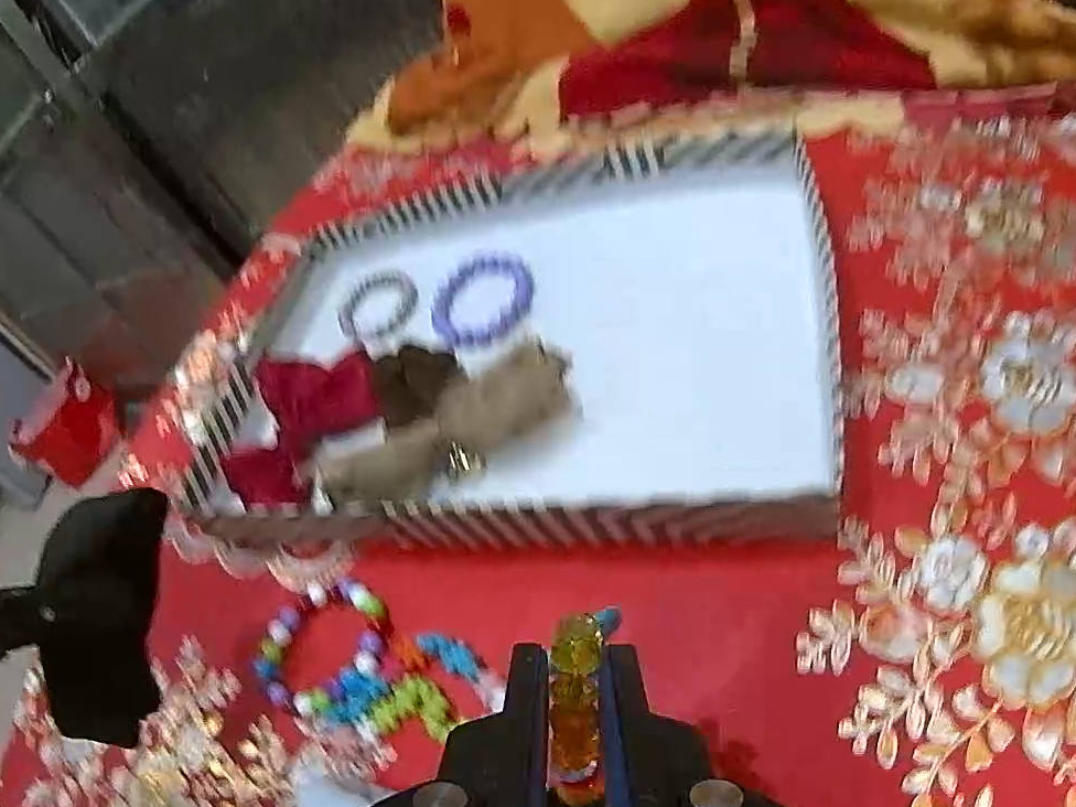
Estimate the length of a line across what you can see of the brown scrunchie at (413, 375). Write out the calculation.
Real size ≈ 4.4 cm
Edge pixels: (377, 399), (456, 360)
Apparent size = √((456 − 377)² + (399 − 360)²) = 88 px
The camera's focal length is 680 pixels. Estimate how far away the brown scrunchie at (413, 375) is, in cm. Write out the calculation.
Depth = focal length × real size ÷ apparent size = 680 × 4.4 ÷ 88 = 34.0 cm
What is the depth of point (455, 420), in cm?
28.9
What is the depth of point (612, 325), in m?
0.326
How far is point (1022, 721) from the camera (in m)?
0.175
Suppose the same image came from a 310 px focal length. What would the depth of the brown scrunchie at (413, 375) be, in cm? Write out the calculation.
Depth = focal length × real size ÷ apparent size = 310 × 4.4 ÷ 88 = 15.5 cm
